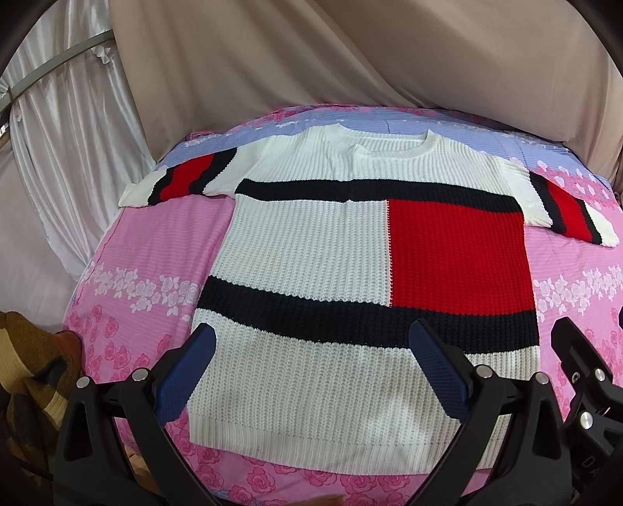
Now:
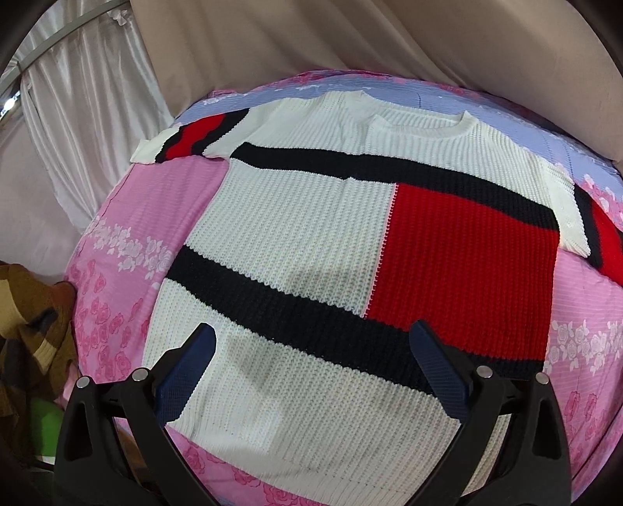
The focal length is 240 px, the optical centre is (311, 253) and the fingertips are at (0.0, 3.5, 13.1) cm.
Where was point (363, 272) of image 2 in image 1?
[380, 272]
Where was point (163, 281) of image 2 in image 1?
[195, 311]
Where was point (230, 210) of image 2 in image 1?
[248, 240]
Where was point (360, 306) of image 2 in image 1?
[384, 298]
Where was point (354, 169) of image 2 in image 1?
[350, 193]
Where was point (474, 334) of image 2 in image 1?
[475, 301]
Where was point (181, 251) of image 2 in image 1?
[207, 282]
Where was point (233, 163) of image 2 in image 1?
[239, 199]
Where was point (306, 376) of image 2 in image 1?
[357, 363]
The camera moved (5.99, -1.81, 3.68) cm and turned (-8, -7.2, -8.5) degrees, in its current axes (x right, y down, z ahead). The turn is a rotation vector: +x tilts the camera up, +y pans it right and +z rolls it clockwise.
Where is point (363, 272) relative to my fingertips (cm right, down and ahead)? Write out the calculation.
In image 1: (380, 272)
Lens distortion: small
Without the rotation = (380, 272) rotated by (8, 7.2, 8.5) degrees = (412, 251)
Parallax in x = 412 - 363 = 49 px
Pixels from centre = 412 - 311 = 101 px
Depth = (focal length × move right - pixels from centre × move ahead) / parallax = (240 × 5.99 - 101 × 3.68) / 49 = (1437.6 - 371.68) / 49 = 1065.92 / 49 = 21.8 cm
Right of the camera = (x - centre x) × depth / focal length = (363 - 311) × 21.8 / 240 = 4.7 cm
Down from the camera = (y - centre y) × depth / focal length = (272 - 253) × 21.8 / 240 = 1.7 cm
From the fingertips = (right, down, depth) - fingertips = (4.7, 1.7, 21.8) - (0.0, 3.5, 13.1) = (4.7, -1.8, 8.7) cm
Would the fingertips close on that exact spot? no
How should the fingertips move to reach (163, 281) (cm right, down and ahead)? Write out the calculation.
In image 1: (195, 311)
Lens distortion: too large to triangulate
Estimated depth ≈ 23.6 cm
Right of the camera ≈ -17.0 cm
Down from the camera ≈ 3.2 cm
From the fingertips = (right, down, depth) - fingertips = (-17.0, 3.2, 23.6) - (0.0, 3.5, 13.1) = (-17.0, -0.3, 10.5) cm
Would the fingertips close on that exact spot? no
